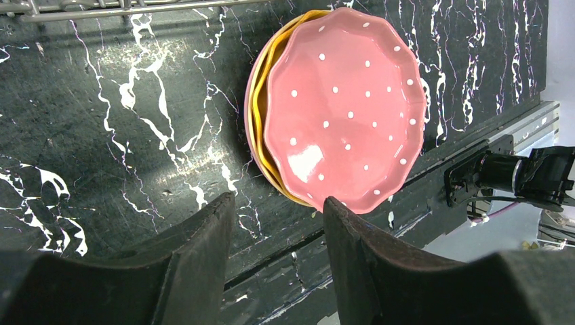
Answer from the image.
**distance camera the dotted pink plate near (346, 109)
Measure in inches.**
That's 11.6 inches.

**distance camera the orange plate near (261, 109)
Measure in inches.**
That's 9.7 inches.

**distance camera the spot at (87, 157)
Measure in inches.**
That's 9.3 inches.

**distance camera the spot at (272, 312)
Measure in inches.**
That's 14.0 inches.

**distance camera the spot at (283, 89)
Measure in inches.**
That's 10.2 inches.

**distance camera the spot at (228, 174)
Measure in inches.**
That's 11.7 inches.

